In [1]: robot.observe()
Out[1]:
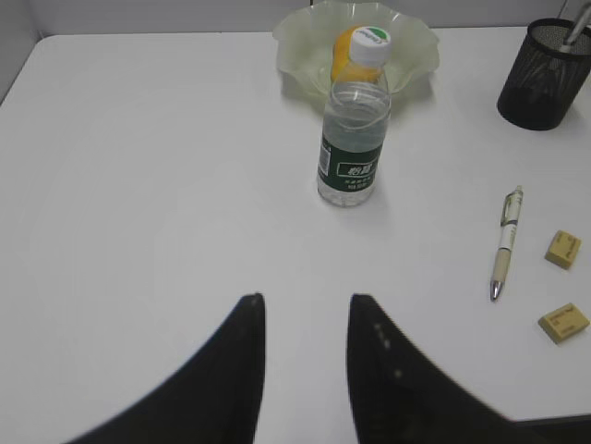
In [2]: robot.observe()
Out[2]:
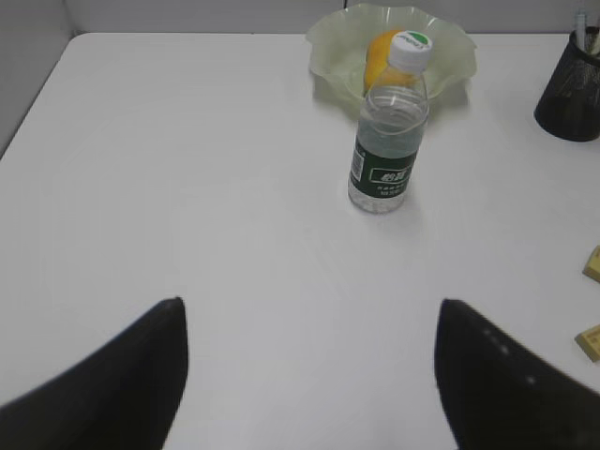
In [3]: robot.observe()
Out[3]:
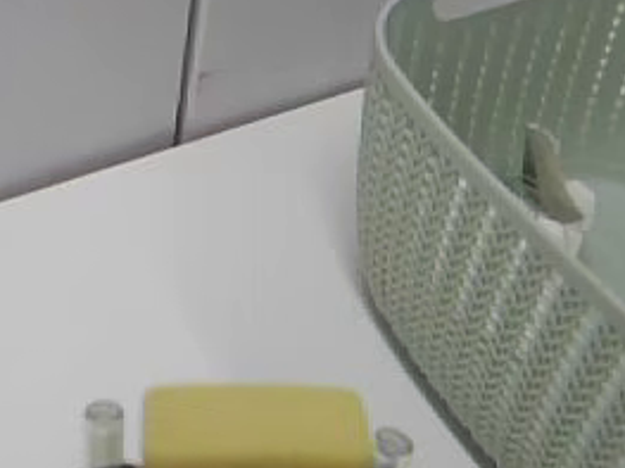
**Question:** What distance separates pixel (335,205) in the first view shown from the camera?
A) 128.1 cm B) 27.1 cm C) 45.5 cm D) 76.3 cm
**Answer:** C

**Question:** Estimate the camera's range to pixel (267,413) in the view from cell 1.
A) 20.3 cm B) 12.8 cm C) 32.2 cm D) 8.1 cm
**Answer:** C

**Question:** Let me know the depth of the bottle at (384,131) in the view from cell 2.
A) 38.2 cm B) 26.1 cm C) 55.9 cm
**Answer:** A

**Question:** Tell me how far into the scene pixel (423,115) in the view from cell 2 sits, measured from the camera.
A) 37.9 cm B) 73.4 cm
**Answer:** A

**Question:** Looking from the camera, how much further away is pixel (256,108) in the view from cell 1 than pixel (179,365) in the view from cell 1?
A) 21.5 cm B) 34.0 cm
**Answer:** A

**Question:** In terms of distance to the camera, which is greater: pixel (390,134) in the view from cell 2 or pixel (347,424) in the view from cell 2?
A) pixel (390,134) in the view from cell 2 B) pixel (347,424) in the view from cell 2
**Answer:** A

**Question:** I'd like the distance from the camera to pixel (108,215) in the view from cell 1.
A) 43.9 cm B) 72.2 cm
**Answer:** A

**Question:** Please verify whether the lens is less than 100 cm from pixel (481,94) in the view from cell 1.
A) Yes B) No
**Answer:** A

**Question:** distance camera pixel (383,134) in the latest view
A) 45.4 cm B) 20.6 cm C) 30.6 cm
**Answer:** C

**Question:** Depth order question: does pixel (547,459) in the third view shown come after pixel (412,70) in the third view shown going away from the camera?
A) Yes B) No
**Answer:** B

